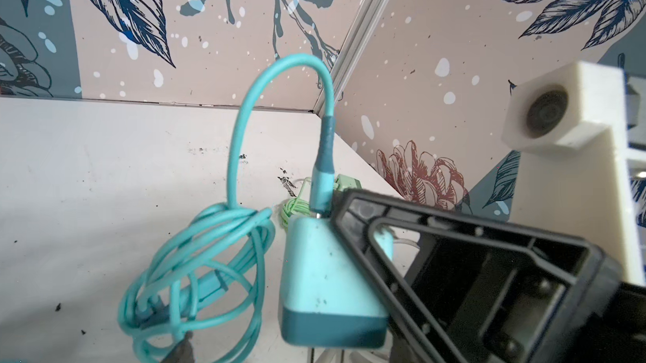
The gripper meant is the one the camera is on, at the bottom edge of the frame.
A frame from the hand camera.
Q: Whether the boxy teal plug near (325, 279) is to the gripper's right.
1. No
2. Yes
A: 2
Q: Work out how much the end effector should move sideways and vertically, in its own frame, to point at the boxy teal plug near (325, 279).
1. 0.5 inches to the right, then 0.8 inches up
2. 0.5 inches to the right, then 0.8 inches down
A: 1
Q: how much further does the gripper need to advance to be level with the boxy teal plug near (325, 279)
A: 0.4 inches
